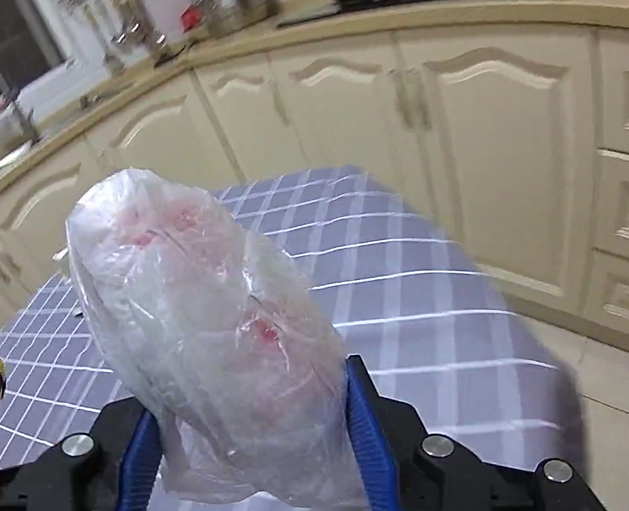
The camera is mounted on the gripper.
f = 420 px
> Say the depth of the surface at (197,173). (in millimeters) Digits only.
1425
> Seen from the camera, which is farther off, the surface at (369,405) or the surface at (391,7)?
surface at (391,7)
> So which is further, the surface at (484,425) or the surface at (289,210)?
surface at (289,210)
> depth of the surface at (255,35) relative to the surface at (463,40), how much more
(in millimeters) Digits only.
402
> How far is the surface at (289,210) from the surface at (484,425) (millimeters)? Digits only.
275
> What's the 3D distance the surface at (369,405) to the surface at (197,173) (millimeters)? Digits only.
1434
